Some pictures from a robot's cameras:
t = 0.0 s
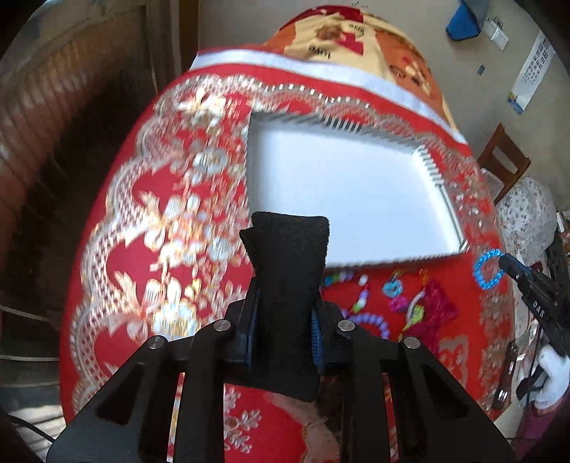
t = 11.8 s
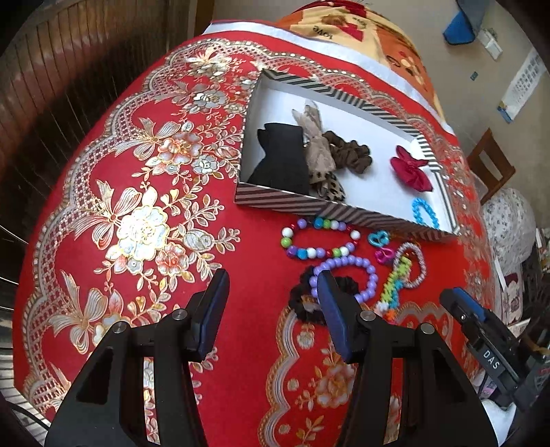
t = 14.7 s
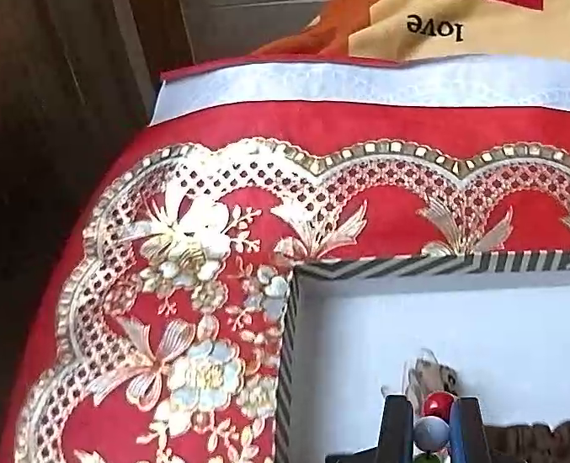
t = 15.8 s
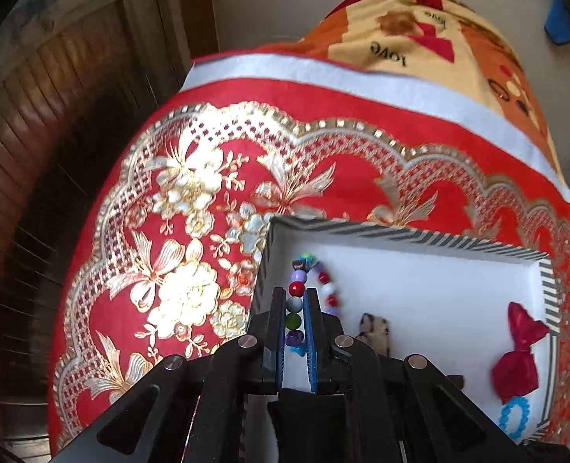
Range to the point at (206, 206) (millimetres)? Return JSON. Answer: {"answer_mm": 212}
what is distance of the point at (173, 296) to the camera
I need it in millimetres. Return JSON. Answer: {"answer_mm": 174}
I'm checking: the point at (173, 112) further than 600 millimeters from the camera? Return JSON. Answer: {"answer": false}
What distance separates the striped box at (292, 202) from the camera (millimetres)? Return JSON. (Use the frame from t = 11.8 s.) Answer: {"answer_mm": 182}
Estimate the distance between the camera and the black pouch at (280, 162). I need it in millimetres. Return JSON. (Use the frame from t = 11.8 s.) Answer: {"answer_mm": 177}
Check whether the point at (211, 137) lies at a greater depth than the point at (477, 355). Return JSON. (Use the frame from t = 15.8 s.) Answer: {"answer": true}
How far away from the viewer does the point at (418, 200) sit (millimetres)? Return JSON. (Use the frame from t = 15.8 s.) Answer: {"answer_mm": 206}
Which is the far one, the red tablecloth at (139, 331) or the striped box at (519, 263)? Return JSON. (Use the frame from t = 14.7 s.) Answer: {"answer": "red tablecloth"}
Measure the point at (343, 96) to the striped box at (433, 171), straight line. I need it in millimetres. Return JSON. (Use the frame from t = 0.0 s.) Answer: {"answer_mm": 221}
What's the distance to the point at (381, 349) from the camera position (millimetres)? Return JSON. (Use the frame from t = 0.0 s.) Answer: {"answer_mm": 66}
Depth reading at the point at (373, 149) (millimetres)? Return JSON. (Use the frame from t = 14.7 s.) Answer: {"answer_mm": 399}
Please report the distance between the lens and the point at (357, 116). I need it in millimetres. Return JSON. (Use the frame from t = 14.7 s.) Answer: {"answer_mm": 414}
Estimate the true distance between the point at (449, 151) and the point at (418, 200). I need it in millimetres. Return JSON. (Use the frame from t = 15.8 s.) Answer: {"answer_mm": 73}
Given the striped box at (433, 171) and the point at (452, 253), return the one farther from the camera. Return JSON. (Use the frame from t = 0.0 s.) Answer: {"answer": "striped box at (433, 171)"}
